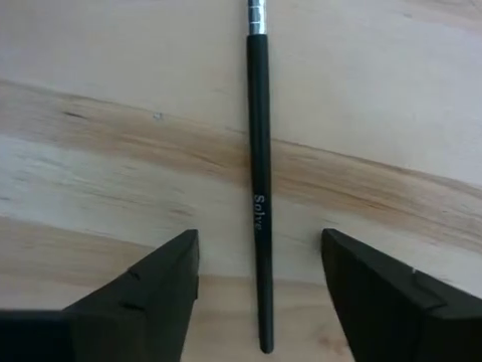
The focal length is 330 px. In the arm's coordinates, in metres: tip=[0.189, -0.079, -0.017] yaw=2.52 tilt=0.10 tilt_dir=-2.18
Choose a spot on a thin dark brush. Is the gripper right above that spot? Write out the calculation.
Thin dark brush: at (258, 181)
Spot straight below the gripper: (262, 239)
Gap right in the picture: about -0.002 m
Gap up in the picture: about 0.020 m
Picture right, in the arm's axes = (cos(yaw), sin(yaw)) = (cos(2.52), sin(2.52)) = (-0.813, 0.582)
Picture up, in the arm's axes = (-sin(yaw), cos(yaw)) = (-0.582, -0.813)
Move = gap right * picture right + gap up * picture up = -0.002 * (-0.813, 0.582) + 0.020 * (-0.582, -0.813) = (-0.010, -0.017) m
New position = tip + move = (0.189, -0.079) + (-0.010, -0.017) = (0.179, -0.096) m
Length of the move = sqrt((-0.010)^2 + (-0.017)^2) = 0.01972 m
Lined up (within 0.02 m)? 0.01972 < 0.02, so yes
